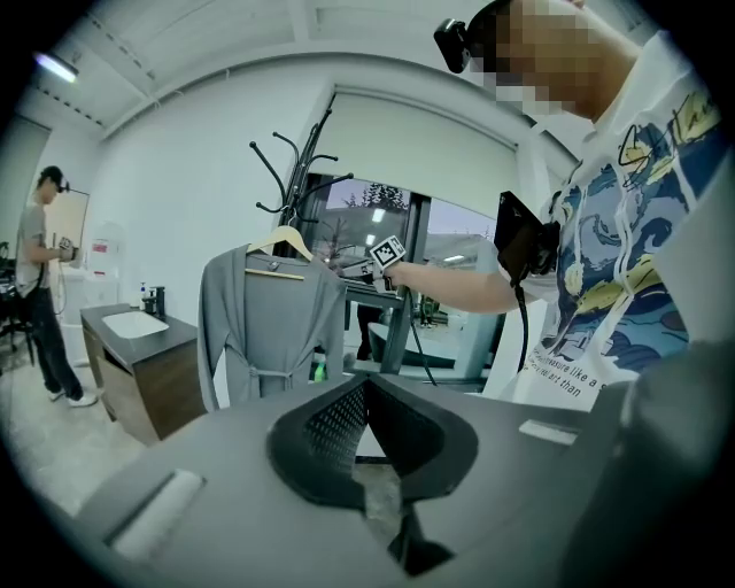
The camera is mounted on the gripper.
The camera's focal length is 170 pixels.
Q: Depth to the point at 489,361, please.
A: 51.8 in
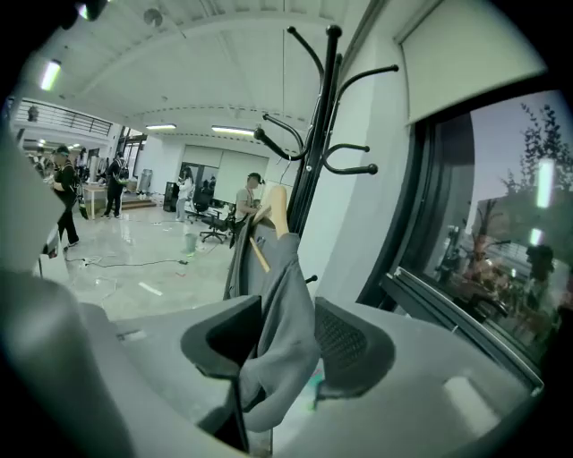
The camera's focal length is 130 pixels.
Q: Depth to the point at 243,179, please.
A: 164.3 in
